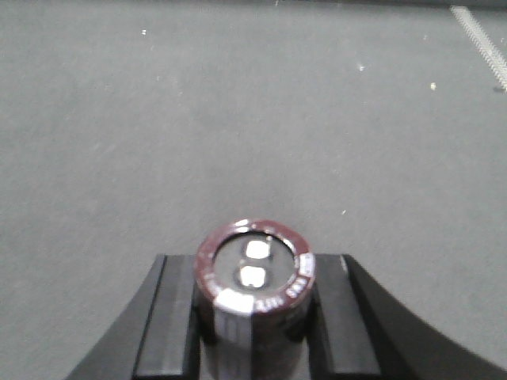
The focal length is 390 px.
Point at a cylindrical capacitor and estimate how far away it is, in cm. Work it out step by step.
Position in the image: (254, 268)
Opposite edges: (197, 299), (310, 299)
Size in the image = 310 - 197 = 113 px
Real size ~ 2.5 cm
Distance = focal length * real size / size in the image = 390 * 2.5 / 113 = 8.6 cm
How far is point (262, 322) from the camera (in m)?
0.09
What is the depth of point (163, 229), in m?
0.37
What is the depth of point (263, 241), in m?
0.10
